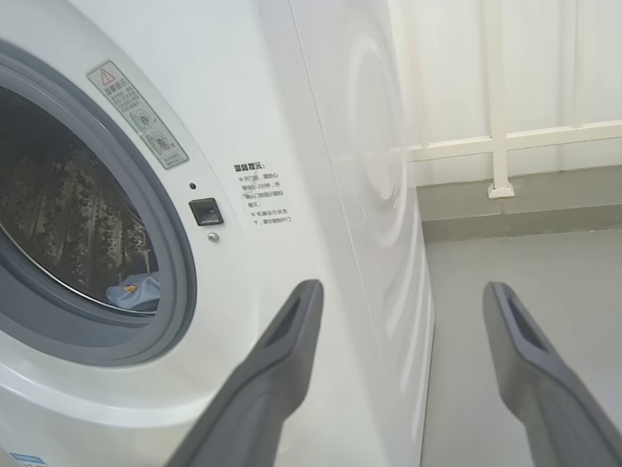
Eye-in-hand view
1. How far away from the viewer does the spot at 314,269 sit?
307 millimetres
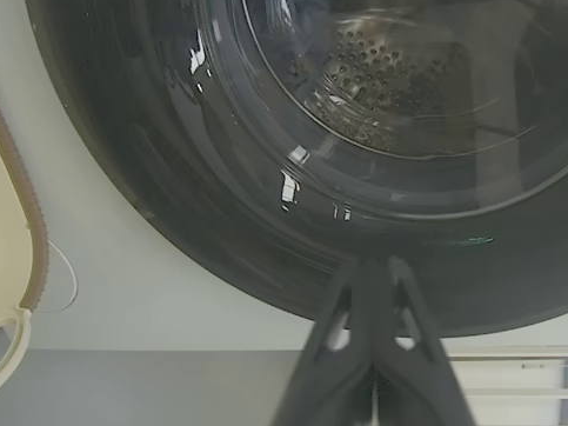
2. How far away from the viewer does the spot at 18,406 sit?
666 millimetres
